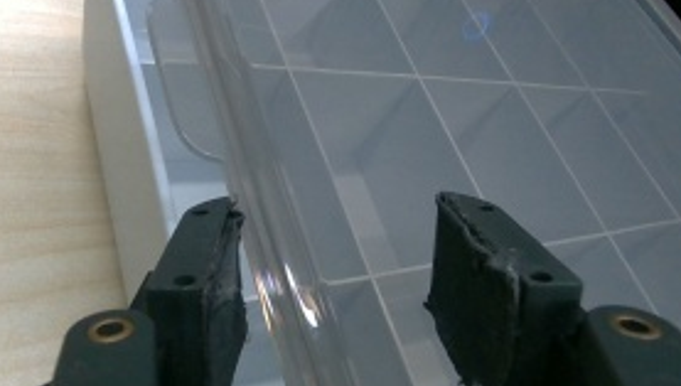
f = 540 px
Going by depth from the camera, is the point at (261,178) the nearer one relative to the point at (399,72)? yes
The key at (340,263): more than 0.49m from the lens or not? I can't see the key here.
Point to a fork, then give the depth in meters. There isn't a fork in this view.
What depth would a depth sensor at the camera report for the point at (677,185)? Close to 0.262m.
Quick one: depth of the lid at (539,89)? Maybe 0.254m.
